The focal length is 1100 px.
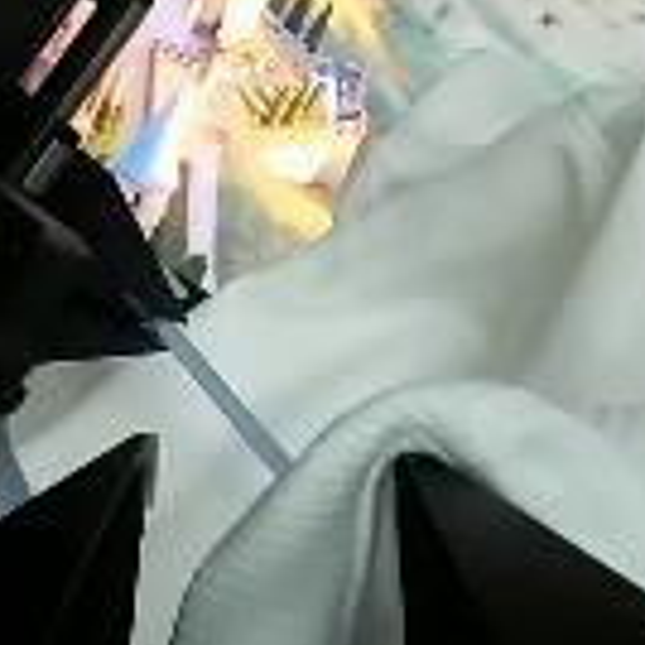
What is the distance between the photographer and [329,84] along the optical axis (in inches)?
18.95

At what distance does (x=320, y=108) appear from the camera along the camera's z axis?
1.581 ft

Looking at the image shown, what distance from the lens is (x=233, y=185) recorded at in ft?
1.616

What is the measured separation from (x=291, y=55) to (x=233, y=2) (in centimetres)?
3.8

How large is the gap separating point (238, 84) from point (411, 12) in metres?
0.082

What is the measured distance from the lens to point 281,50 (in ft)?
1.603

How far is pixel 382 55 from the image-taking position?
47.4 cm

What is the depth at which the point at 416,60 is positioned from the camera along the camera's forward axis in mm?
470

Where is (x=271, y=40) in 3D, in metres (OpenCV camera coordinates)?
(-0.023, -0.125, 0.490)

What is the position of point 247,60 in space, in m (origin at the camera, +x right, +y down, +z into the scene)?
(-0.033, -0.117, 0.493)

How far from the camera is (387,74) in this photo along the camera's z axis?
1.554ft

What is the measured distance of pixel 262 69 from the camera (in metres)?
0.491

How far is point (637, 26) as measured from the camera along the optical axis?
44.3 cm

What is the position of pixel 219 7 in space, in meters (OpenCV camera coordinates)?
(-0.047, -0.142, 0.499)
